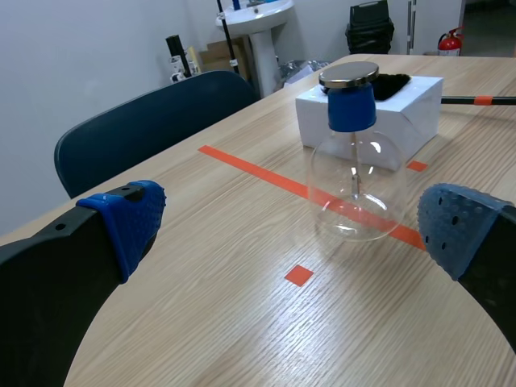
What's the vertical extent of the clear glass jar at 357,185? 154 mm.
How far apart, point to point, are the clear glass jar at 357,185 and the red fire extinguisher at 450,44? 2374 mm.
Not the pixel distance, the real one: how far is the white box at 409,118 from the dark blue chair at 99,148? 507 mm.
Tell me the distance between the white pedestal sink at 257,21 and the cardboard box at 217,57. 452 mm.
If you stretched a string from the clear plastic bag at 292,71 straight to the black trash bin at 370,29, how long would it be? 562 mm.
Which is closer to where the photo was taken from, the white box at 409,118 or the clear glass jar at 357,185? The clear glass jar.
